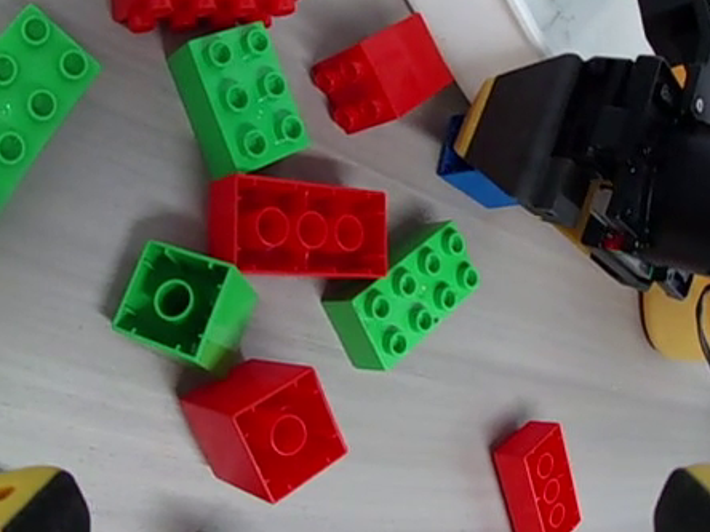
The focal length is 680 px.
Is one of the legos narrow enough relative to a 0.68 inches gripper opening? Return a boolean.
False
To drag one of the legos across to the squat red cube at (263, 428), does it go up or down in the image?
Down.
